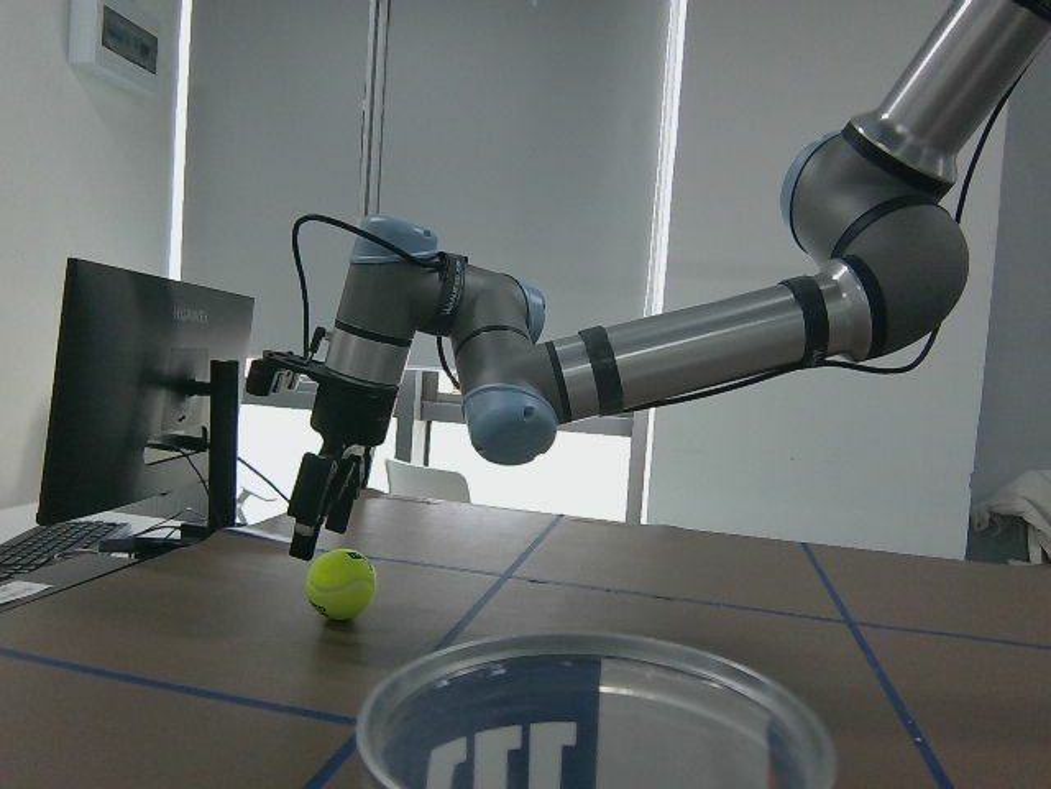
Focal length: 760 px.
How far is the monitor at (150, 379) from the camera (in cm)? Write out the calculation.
Actual size ≈ 31.5 cm
Edge pixels: (136, 501), (163, 278)
Size in the image = sqrt((163 - 136)^2 + (501 - 278)^2) = 225 px
Depth = focal length * actual size / size in the image = 760 * 31.5 / 225 = 106.4 cm
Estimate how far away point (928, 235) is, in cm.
62.3
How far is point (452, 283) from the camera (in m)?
0.666
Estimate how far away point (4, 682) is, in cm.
56.7
